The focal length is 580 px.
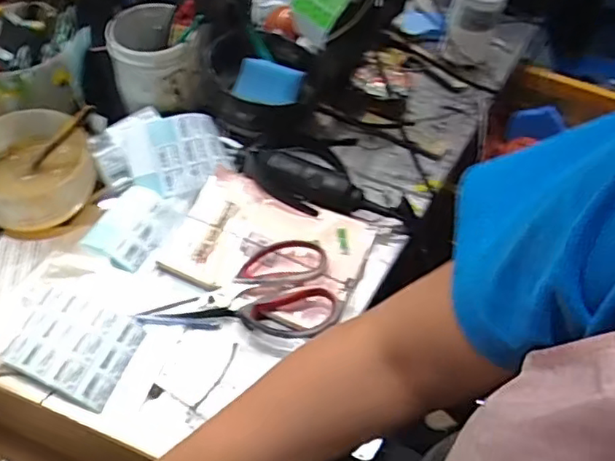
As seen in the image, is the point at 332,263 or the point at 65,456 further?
the point at 332,263

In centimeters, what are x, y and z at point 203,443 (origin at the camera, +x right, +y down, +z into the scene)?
(-7.0, 14.0, 39.0)

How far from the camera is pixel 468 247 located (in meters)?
0.308

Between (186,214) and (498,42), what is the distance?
611 mm

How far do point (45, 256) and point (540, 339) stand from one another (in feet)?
1.784

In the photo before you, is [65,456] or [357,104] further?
[357,104]

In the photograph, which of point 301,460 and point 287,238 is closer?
point 301,460

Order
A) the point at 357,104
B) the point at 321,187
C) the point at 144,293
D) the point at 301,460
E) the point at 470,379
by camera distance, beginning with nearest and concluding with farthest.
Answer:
the point at 470,379 → the point at 301,460 → the point at 144,293 → the point at 321,187 → the point at 357,104

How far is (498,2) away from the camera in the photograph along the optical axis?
884mm

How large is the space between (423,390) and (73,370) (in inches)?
14.12

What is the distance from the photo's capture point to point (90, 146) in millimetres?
702

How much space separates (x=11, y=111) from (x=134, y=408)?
1.361 feet

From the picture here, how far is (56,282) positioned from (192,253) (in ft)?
0.504

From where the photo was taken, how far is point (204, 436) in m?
0.391

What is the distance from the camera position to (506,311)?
27.4 cm

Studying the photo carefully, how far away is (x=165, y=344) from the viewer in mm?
602

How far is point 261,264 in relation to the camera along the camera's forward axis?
65.4 centimetres

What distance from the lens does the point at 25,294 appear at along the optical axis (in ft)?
1.978

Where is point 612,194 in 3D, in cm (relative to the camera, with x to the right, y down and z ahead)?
(10.7, -1.4, 22.9)

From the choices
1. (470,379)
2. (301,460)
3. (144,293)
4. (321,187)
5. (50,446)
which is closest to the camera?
(470,379)

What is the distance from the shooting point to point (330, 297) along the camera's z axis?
62.4 cm

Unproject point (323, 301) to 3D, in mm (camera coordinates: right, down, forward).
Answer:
(14, 75, 637)

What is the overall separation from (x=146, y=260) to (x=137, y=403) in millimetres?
165
